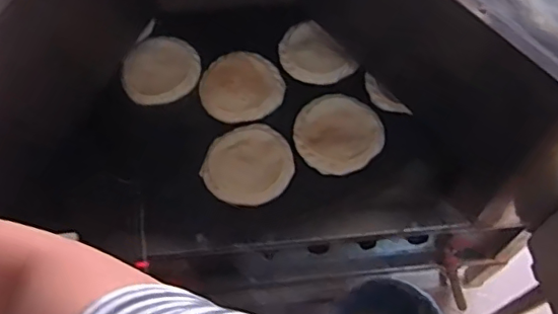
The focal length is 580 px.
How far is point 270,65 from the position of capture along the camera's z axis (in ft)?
3.27

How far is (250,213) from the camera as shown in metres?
0.92

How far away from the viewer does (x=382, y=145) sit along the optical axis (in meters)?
0.91

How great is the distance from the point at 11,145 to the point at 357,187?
51.5 cm

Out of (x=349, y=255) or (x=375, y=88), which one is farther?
(x=349, y=255)

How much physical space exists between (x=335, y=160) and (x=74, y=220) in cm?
43.2

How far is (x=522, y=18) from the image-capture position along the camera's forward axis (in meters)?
0.62

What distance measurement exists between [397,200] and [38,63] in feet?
1.92

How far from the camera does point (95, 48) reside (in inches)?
35.12

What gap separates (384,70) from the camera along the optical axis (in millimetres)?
971

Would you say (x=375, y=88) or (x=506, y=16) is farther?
(x=375, y=88)

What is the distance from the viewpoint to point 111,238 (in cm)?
95.3

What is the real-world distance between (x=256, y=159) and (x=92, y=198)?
282 mm

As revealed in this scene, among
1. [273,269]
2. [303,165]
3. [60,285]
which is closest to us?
[60,285]

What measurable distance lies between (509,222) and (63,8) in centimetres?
79.2

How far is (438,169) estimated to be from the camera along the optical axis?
0.90m

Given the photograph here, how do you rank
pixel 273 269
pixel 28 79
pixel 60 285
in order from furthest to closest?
pixel 273 269 → pixel 28 79 → pixel 60 285

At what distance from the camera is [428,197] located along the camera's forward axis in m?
0.93

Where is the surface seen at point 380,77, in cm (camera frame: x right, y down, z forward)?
(17.0, -13.3, 97.5)

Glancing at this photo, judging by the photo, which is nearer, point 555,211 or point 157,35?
point 555,211

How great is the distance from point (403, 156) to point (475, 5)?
364mm

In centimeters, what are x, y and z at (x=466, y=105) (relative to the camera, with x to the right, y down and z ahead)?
(27.4, -7.5, 85.7)

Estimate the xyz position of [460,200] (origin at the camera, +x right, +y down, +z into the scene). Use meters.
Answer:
(0.278, 0.066, 0.898)
